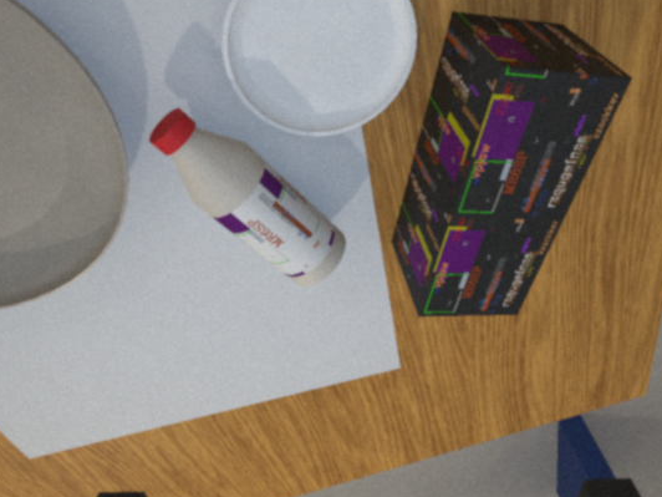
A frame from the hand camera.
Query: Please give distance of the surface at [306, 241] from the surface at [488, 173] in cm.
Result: 14.4
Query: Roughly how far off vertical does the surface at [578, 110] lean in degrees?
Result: 90
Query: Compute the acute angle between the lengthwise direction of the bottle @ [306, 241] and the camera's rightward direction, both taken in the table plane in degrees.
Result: 52
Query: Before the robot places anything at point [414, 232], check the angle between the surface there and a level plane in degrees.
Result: 90
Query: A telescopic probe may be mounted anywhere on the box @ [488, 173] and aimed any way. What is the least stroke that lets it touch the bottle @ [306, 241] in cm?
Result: 5.2
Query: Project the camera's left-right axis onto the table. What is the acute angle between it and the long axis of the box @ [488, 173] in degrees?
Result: 82
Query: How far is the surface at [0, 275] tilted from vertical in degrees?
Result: 60
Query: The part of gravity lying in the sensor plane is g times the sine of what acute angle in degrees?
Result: 41
